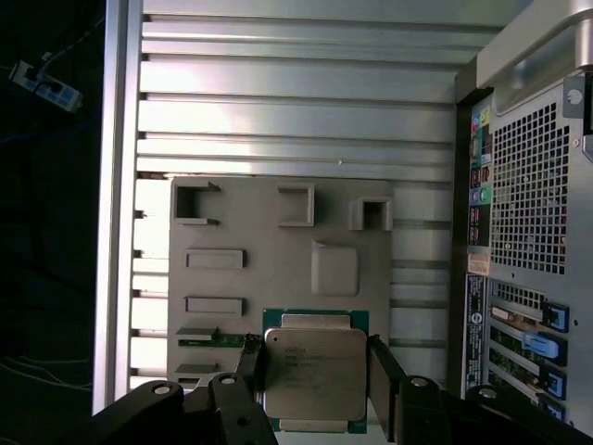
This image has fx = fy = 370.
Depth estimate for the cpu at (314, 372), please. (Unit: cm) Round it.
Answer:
15
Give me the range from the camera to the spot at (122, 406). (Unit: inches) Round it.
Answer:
4
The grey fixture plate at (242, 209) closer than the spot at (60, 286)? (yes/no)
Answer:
Yes.
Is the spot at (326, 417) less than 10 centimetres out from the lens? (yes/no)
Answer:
No.
